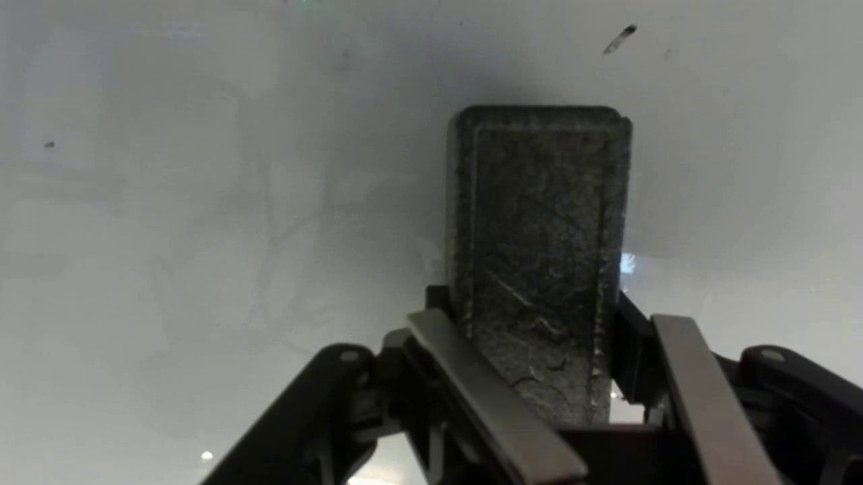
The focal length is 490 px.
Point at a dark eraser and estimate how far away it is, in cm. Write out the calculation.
Location: (547, 202)
Opposite edges: (446, 263), (619, 266)
Apparent span = √((619 - 446)² + (266 - 263)²) = 173 px
Physical span ≈ 4.9 cm
Depth = focal length × physical span / apparent span = 490 × 4.9 / 173 = 13.9 cm
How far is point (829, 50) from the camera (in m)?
0.179
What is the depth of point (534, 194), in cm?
13.7
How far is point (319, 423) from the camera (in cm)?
9.1
